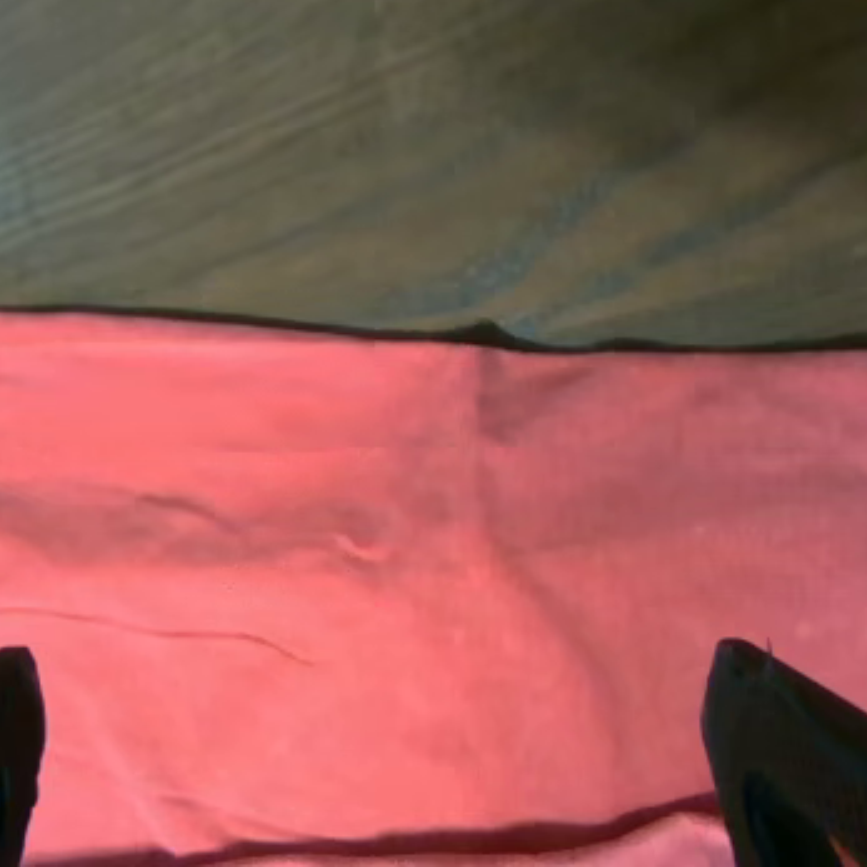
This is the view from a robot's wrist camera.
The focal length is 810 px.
Prompt: whats the distance to the T-shirt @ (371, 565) from the gripper fingers
No need to be exact.
Response: 6 inches.

